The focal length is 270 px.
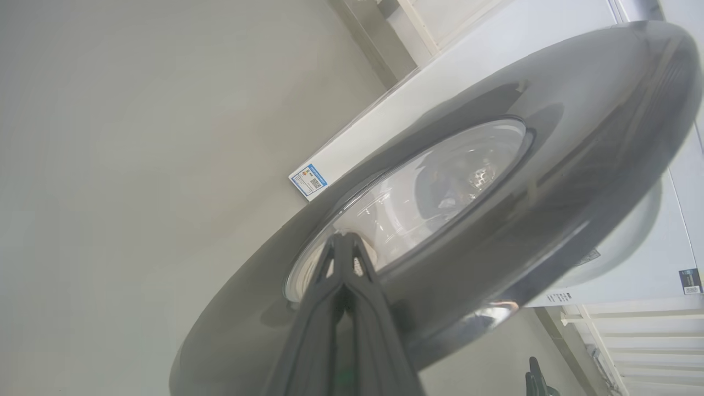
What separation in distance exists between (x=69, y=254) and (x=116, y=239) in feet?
0.24

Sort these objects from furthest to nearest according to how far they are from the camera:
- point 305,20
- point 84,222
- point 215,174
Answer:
point 305,20 > point 215,174 > point 84,222

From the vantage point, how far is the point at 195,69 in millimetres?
685

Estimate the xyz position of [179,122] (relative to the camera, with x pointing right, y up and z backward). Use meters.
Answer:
(-0.416, 0.212, -0.627)

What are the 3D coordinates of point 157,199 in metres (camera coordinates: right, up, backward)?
(-0.413, 0.023, -0.550)

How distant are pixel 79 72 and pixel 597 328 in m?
2.33

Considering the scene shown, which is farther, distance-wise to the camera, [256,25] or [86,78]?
[256,25]

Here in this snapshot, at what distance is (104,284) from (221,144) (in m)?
0.39

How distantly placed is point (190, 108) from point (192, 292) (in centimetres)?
44.6

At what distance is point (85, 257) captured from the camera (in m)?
0.45

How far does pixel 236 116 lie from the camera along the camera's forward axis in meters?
0.73

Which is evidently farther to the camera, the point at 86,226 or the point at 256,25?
the point at 256,25

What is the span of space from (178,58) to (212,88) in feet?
0.34

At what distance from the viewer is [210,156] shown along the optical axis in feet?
2.15

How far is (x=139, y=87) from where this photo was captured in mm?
588

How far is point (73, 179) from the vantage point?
0.47 metres

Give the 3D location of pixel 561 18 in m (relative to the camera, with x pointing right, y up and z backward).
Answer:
(0.268, 0.247, -0.324)

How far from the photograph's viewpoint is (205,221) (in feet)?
1.97

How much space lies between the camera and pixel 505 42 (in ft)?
1.20

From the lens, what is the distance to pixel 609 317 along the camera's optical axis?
4.404 ft

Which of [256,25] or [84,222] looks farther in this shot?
[256,25]

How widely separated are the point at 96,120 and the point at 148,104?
111 mm

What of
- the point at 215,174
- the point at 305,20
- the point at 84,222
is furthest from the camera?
the point at 305,20
